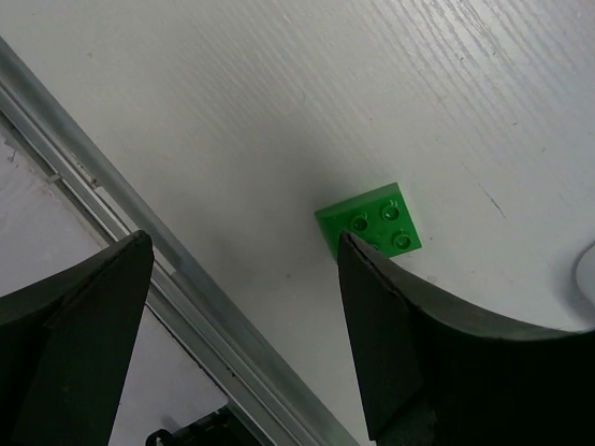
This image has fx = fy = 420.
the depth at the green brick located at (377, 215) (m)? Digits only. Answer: 0.211
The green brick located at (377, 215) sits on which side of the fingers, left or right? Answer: right
